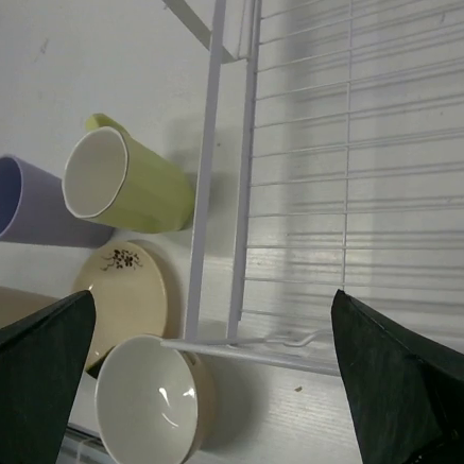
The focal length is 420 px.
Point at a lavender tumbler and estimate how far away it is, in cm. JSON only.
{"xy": [20, 207], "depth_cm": 39.3}
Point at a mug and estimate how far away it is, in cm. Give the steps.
Pixel: (136, 204)
Edge pixels: (110, 225), (149, 150)
Size in pixels = √((149 − 110)² + (225 − 150)²) = 85 px
True size ≈ 7.3 cm
Distance = focal length × true size / size in pixels = 420 × 7.3 / 85 = 36.1 cm
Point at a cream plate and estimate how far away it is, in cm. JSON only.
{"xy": [122, 276], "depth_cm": 47.3}
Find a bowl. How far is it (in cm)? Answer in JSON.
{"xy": [155, 391], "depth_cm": 41.9}
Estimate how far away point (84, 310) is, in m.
0.140
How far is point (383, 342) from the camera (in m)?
0.100
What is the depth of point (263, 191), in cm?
39.4
